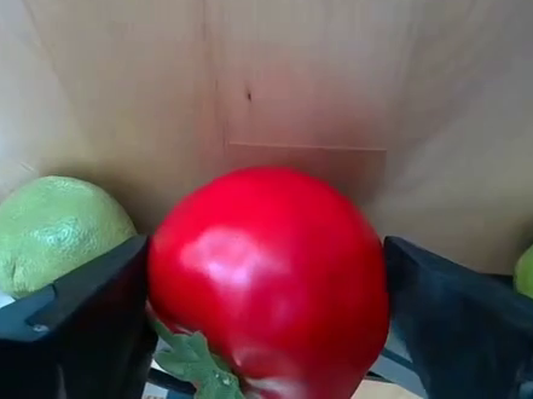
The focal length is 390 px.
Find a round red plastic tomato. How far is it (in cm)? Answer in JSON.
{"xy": [266, 281], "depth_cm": 8.0}
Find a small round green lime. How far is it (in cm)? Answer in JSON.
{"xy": [53, 230], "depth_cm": 13.0}
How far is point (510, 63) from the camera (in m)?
0.092
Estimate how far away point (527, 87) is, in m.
0.096
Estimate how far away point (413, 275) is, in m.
0.090
